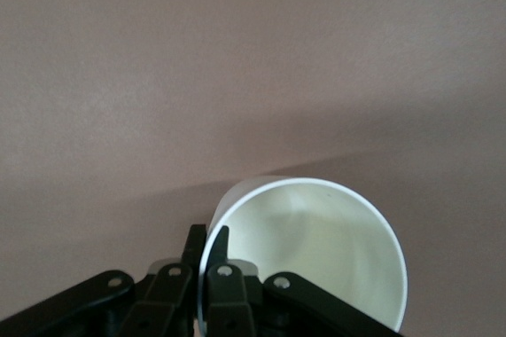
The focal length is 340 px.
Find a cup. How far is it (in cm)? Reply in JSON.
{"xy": [307, 226], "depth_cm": 20.4}
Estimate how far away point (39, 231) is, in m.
0.233
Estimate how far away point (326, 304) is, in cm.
9.9
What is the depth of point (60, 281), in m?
0.234
